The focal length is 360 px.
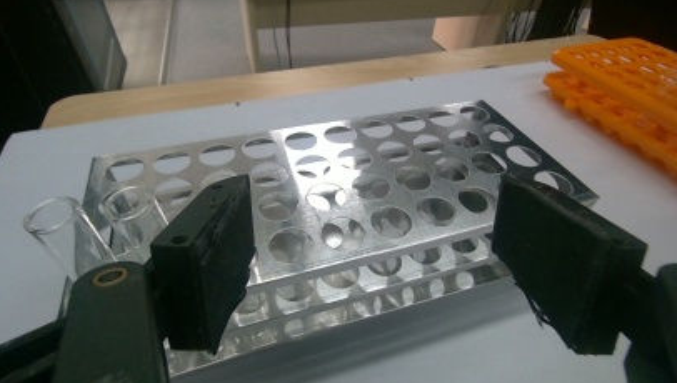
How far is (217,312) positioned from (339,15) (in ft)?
4.98

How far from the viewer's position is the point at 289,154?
0.647ft

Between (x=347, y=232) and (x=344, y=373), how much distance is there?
8.1 cm

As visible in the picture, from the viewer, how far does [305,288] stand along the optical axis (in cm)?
16.8

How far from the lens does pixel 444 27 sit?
2.04 meters

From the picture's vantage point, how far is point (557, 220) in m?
0.08

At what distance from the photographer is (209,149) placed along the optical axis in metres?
0.20

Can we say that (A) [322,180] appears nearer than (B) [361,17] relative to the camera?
Yes

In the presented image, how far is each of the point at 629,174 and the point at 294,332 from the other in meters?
0.31

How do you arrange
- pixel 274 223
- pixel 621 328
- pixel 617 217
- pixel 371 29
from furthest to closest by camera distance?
pixel 371 29 → pixel 617 217 → pixel 274 223 → pixel 621 328

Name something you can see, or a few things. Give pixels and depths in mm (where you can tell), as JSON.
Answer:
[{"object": "glass tube", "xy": [62, 230]}, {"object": "shiny perforated metal tube rack", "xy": [351, 193], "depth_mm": 176}]

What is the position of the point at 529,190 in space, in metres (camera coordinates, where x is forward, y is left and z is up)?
(0.087, -0.046, 0.000)

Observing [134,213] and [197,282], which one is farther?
[134,213]

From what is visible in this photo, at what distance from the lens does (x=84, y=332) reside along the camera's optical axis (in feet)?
0.17

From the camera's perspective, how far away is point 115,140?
32.1cm

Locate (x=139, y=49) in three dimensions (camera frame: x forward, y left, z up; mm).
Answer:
(2048, 1136, 813)

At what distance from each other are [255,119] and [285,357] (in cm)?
23.3

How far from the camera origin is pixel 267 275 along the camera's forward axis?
144 mm
